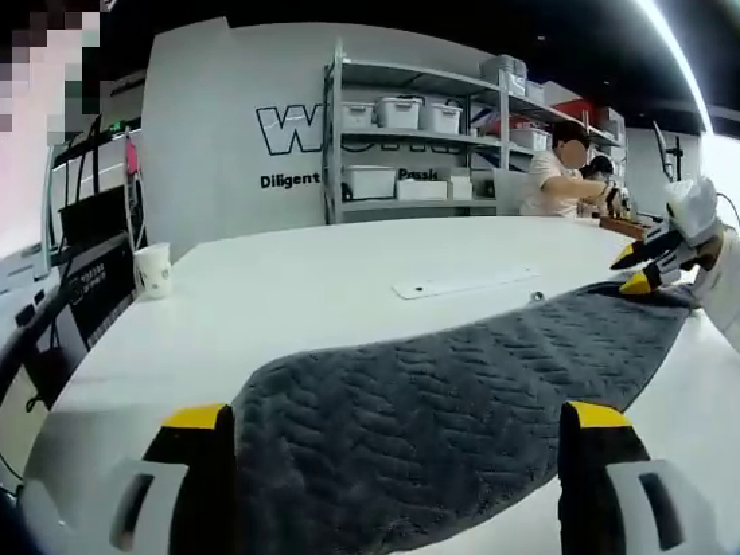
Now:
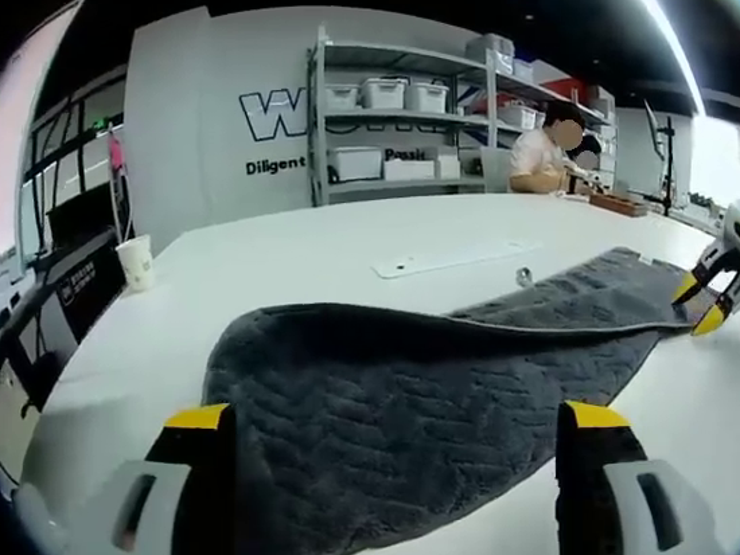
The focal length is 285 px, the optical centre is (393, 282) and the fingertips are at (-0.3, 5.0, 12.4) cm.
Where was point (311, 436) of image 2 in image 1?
[341, 447]
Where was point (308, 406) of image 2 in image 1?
[338, 419]
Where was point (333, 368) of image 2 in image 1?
[361, 385]
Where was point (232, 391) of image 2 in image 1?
[263, 404]
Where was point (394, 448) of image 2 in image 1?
[421, 458]
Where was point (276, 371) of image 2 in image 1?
[306, 387]
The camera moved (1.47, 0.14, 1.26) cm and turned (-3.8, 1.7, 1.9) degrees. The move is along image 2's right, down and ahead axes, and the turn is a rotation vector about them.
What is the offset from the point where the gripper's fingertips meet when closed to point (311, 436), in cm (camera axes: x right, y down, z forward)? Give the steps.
In image 1: (341, 447)
Lens distortion: too large to triangulate
Depth by eye: about 14.1 cm
Right of the camera: about -4.7 cm
Down from the camera: about 8.8 cm
From the fingertips = (right, down, depth) - fingertips = (-4.7, 8.8, 14.1) - (-0.3, 5.0, 12.4) = (-4.4, 3.8, 1.7) cm
Between the fingers? no
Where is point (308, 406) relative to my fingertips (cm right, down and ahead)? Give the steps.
In image 1: (338, 419)
Lens distortion: too large to triangulate
Depth by eye: about 16.2 cm
Right of the camera: about -5.4 cm
Down from the camera: about 7.8 cm
From the fingertips = (right, down, depth) - fingertips = (-5.4, 7.8, 16.2) - (-0.3, 5.0, 12.4) = (-5.1, 2.8, 3.8) cm
Between the fingers? no
